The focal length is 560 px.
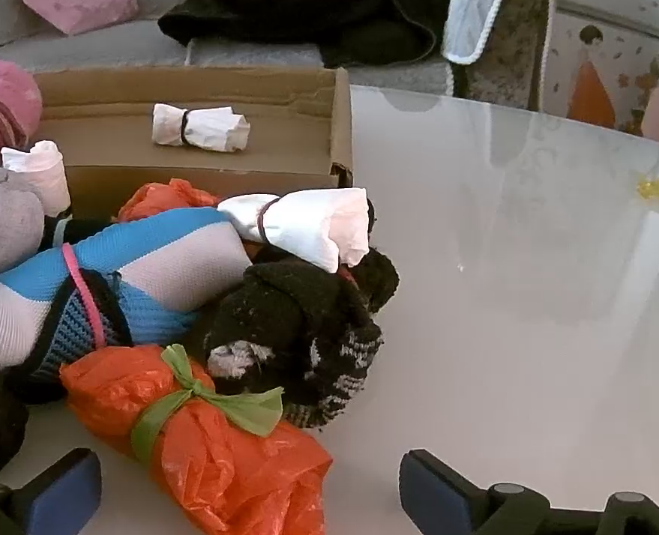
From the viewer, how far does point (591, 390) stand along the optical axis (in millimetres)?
196

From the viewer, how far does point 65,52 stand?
1.180 m

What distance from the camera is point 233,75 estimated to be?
1.307 feet

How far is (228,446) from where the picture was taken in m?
0.117

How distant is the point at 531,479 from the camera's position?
15.8 cm

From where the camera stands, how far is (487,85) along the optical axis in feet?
3.701

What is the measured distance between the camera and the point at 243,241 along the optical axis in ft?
0.542

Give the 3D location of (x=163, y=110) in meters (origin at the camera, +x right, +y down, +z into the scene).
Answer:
(-0.103, -0.102, 0.332)

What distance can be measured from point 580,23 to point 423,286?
132.1 centimetres

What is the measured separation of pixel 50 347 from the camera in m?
0.132

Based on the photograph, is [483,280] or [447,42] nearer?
[483,280]

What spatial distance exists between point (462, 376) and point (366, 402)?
0.133 ft

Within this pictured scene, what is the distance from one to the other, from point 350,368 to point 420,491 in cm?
3.8

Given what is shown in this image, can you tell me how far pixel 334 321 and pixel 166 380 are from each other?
0.045 m

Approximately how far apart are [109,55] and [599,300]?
122.8cm

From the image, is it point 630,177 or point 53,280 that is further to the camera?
point 630,177

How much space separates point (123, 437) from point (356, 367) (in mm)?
63

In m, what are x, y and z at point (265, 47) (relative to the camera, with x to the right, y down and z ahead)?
(-0.127, -0.487, 1.148)

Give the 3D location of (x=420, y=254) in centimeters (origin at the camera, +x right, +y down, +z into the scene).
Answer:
(4.5, -0.7, 27.0)

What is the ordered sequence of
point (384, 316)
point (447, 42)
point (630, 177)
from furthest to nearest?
point (447, 42)
point (630, 177)
point (384, 316)

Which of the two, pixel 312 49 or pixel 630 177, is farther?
pixel 312 49

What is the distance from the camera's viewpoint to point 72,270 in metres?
0.142

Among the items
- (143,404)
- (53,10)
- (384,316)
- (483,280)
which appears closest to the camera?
(143,404)
